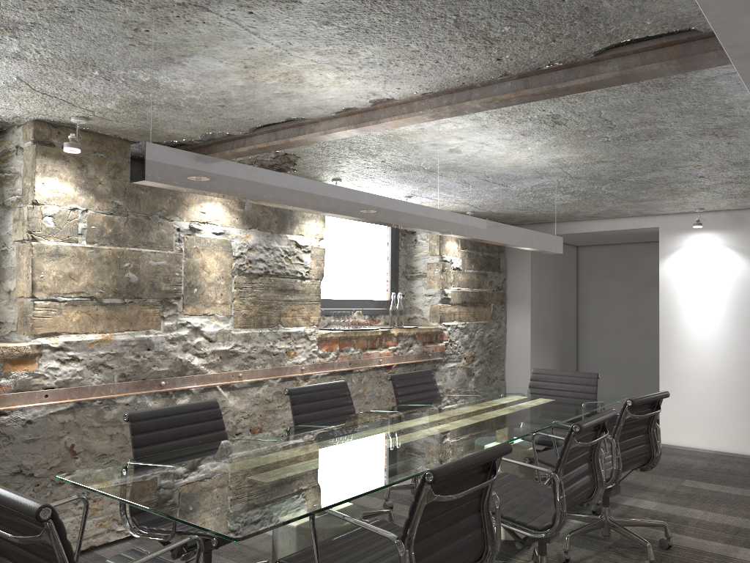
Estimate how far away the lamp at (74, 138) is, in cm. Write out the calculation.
Edges: (79, 116), (70, 153)
True span ~ 18.2 cm
Apparent span = sqrt((79 - 70)**2 + (153 - 116)**2) = 38 px
Focal length ~ 650 px
Depth = focal length * true span / apparent span = 650 * 18.2 / 38 = 311.3 cm
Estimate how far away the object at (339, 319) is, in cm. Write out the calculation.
Edges: (328, 324), (353, 324)
True span ~ 19.7 cm
Apparent span = 353 - 328 = 25 px
Depth = focal length * true span / apparent span = 650 * 19.7 / 25 = 512.2 cm
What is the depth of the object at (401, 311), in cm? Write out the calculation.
Edges: (400, 292), (400, 327)
True span ~ 30.7 cm
Apparent span = 327 - 292 = 35 px
Depth = focal length * true span / apparent span = 650 * 30.7 / 35 = 570.1 cm
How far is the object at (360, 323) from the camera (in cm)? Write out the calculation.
Edges: (347, 326), (370, 326)
True span ~ 19.0 cm
Apparent span = 370 - 347 = 23 px
Depth = focal length * true span / apparent span = 650 * 19.0 / 23 = 537.0 cm
